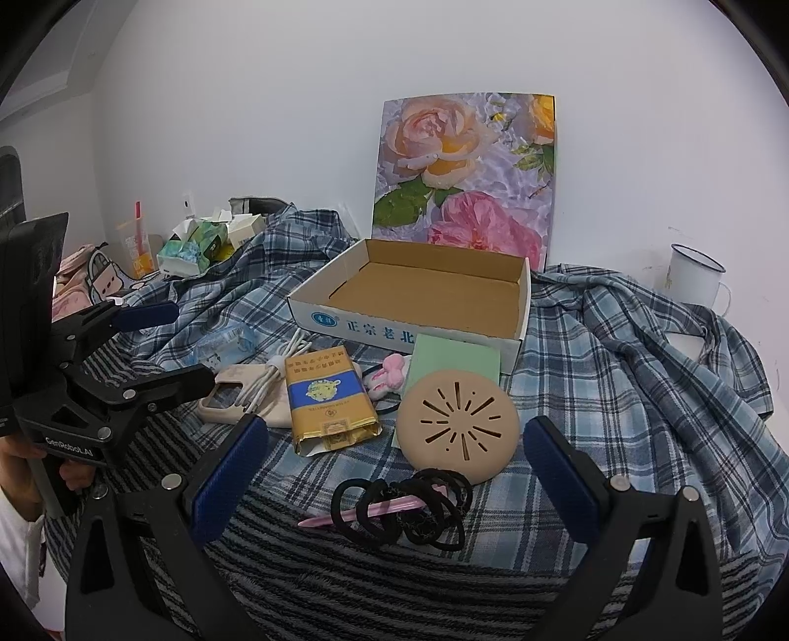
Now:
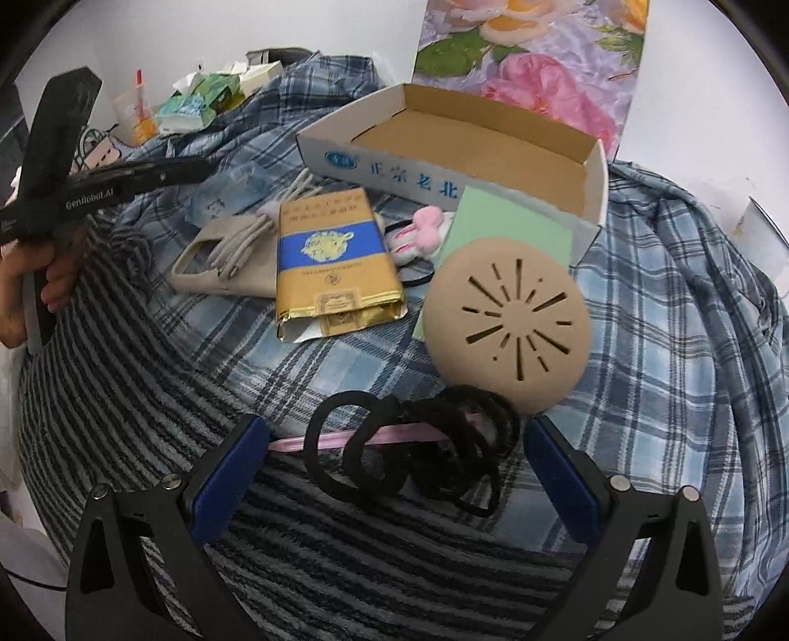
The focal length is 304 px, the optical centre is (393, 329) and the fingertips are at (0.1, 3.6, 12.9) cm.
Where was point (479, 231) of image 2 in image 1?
[429, 368]
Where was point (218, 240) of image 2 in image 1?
[236, 384]
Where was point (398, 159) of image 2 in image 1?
[368, 318]
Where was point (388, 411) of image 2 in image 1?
[380, 489]
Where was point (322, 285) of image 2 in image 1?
[323, 417]
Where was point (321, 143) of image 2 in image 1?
[307, 305]
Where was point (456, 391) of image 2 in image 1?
[425, 473]
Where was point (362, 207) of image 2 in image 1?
[344, 360]
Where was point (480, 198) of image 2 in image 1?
[429, 342]
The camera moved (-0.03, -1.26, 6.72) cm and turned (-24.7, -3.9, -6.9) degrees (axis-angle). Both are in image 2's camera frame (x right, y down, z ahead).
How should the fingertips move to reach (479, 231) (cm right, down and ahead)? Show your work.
Match in image 1: (429, 368)
Lens distortion: too large to triangulate
Estimated depth ~ 14.8 cm
Right of the camera ~ 4.5 cm
Down from the camera ~ -5.1 cm
Offset = (right, down, depth) - fingertips = (4.5, -5.1, 14.8) - (0.1, 3.6, 12.9) = (4.4, -8.7, 1.9) cm
Is that point where the fingertips would close? no
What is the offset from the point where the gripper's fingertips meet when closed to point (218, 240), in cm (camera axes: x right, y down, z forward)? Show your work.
Match in image 1: (236, 384)
Lens distortion: too large to triangulate
Estimated depth ~ 18.6 cm
Right of the camera ~ -12.6 cm
Down from the camera ~ -6.4 cm
Offset = (right, down, depth) - fingertips = (-12.6, -6.4, 18.6) - (0.1, 3.6, 12.9) = (-12.7, -10.0, 5.7) cm
Is that point where the fingertips would close? no
